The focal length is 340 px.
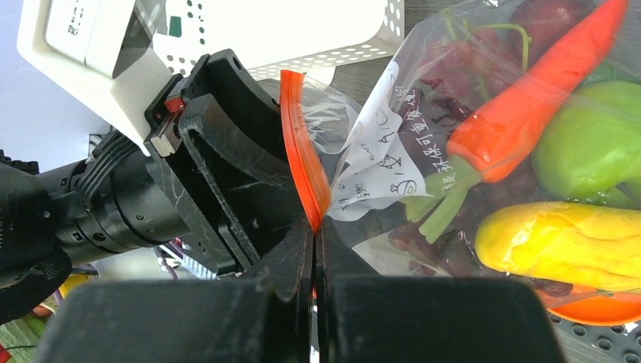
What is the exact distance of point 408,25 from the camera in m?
0.315

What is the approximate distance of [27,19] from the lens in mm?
109

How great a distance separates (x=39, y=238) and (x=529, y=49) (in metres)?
0.308

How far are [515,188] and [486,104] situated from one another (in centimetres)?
6.1

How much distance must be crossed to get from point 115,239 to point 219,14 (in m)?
0.373

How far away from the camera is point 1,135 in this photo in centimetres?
59.5

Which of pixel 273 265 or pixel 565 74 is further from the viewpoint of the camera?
pixel 565 74

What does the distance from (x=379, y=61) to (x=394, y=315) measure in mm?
334

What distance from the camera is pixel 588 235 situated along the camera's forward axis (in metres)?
0.189

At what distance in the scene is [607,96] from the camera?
0.688ft

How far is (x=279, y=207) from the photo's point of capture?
163mm

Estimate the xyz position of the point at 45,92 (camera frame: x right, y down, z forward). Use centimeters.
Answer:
(-50.9, -16.5, 62.4)

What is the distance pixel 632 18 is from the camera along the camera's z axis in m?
0.230

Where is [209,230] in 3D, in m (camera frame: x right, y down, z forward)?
(-0.052, 0.023, 0.159)

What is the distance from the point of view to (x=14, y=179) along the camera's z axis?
0.145 meters

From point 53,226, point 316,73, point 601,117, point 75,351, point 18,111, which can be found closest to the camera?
point 75,351

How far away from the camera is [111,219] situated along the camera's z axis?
0.539 ft

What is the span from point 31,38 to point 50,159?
716 millimetres

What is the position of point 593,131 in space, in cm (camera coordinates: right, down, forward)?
(16.5, -3.0, 20.2)

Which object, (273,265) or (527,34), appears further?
(527,34)

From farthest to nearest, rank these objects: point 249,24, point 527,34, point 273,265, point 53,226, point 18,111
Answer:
point 18,111
point 249,24
point 527,34
point 53,226
point 273,265

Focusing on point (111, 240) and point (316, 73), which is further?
point (316, 73)

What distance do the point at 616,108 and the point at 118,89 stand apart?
26.8 cm
